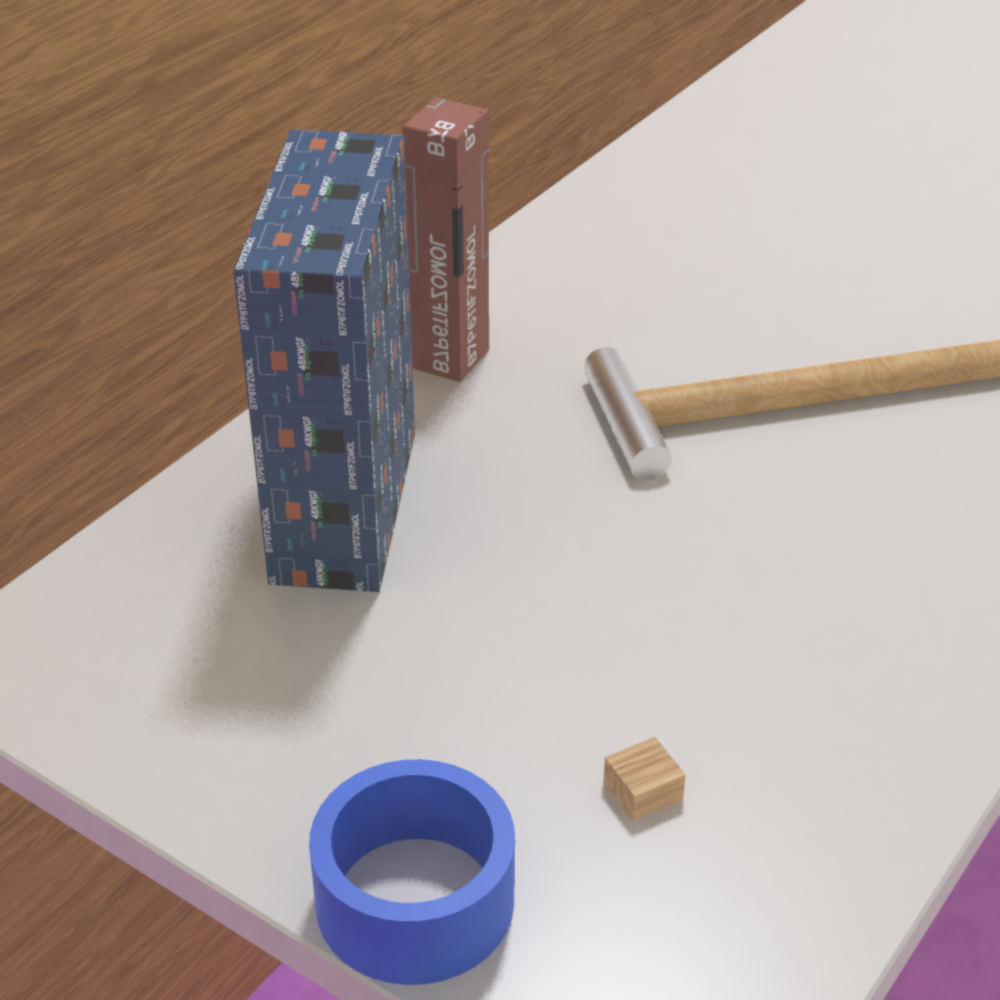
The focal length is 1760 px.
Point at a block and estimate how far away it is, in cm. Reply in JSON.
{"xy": [644, 778], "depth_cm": 88.7}
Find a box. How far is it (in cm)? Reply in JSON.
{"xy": [329, 357], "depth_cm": 91.7}
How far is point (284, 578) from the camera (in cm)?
102.1
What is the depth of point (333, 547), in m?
1.002
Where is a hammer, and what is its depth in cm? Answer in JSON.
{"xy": [765, 392], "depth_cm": 113.9}
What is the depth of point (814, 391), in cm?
114.6
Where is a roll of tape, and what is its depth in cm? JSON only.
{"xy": [401, 815], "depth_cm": 86.9}
